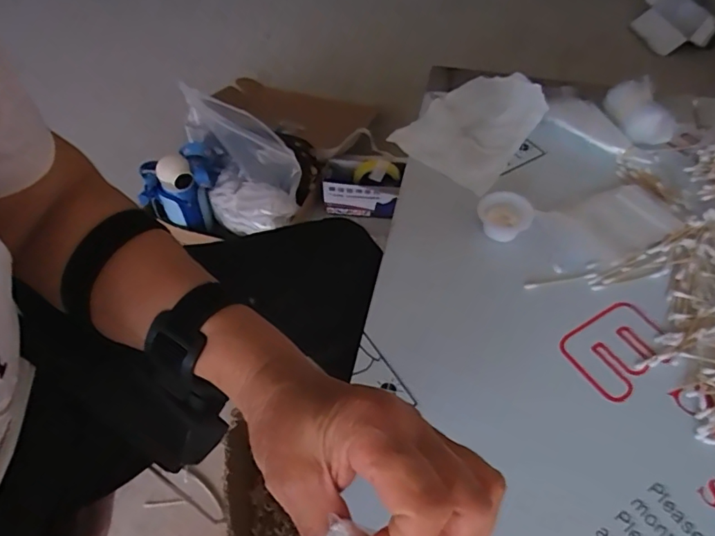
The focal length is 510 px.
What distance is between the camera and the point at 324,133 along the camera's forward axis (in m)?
1.446

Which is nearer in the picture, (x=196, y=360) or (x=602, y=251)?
(x=196, y=360)

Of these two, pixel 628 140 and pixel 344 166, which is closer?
pixel 628 140

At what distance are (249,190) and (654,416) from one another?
0.815m

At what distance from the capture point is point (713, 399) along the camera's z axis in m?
0.419

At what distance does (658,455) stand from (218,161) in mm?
882

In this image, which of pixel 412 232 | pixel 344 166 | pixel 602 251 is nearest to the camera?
pixel 602 251

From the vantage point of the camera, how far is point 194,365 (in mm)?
280

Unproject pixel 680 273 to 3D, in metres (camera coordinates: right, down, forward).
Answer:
(0.313, 0.005, 0.496)

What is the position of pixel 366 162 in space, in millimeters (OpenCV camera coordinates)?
(19, -228, 1106)

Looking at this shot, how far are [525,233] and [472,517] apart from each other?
0.375 metres

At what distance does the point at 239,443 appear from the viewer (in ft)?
2.732

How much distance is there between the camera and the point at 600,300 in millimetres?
486

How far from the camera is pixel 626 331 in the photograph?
467mm

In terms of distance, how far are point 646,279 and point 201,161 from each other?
789mm

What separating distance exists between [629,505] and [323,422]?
0.959 ft

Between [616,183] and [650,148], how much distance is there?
0.249ft

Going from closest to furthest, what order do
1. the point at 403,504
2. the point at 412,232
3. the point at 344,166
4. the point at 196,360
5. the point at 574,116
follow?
the point at 403,504 → the point at 196,360 → the point at 412,232 → the point at 574,116 → the point at 344,166

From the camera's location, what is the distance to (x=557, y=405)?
428 millimetres

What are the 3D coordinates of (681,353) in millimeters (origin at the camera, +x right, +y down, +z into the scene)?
(282, 75, 445)

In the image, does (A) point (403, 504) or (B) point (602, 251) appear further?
(B) point (602, 251)

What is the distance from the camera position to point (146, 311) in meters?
0.288

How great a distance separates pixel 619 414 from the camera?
421 mm
